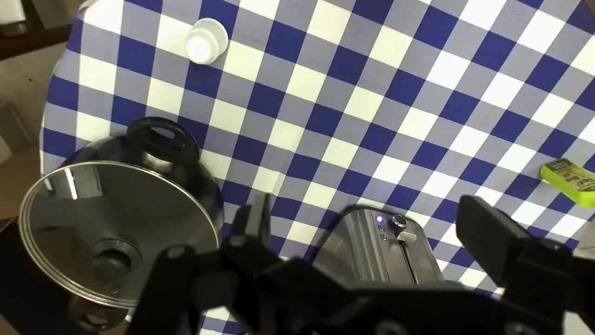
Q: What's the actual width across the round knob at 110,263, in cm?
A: Close to 4.6 centimeters.
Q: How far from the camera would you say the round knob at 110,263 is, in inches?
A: It's 16.4 inches away.
